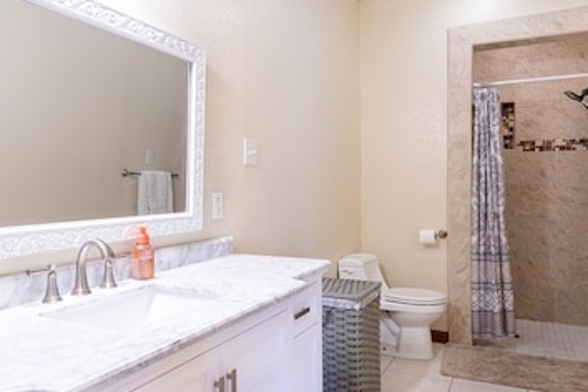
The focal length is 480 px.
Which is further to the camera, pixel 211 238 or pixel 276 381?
pixel 211 238

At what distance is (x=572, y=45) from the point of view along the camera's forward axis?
389 cm

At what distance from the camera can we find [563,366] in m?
3.03

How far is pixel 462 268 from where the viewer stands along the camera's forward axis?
3.37 metres

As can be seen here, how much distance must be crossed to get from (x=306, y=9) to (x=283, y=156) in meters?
0.94

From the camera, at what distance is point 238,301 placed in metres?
1.24

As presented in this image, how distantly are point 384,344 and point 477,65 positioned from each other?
7.90ft

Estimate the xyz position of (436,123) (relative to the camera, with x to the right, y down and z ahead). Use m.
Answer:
(0.98, -0.51, 3.43)

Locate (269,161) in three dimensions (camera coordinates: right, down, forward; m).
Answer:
(-0.13, -0.17, 2.39)

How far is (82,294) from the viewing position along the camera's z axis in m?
1.27

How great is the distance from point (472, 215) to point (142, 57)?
2533mm

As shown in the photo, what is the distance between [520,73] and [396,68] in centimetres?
121

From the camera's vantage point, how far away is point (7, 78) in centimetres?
118

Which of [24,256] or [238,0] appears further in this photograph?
[238,0]

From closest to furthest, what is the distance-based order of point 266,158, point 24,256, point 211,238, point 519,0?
point 24,256
point 211,238
point 266,158
point 519,0

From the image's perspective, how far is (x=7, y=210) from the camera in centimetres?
116

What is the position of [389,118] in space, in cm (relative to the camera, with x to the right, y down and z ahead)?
(69, -57, 359)

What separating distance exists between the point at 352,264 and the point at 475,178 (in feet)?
3.50

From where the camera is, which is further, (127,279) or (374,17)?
(374,17)

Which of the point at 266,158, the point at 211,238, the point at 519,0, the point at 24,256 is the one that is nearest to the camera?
the point at 24,256

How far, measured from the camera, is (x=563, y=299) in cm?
403

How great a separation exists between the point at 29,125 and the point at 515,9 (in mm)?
3107

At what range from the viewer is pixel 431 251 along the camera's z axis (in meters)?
3.48
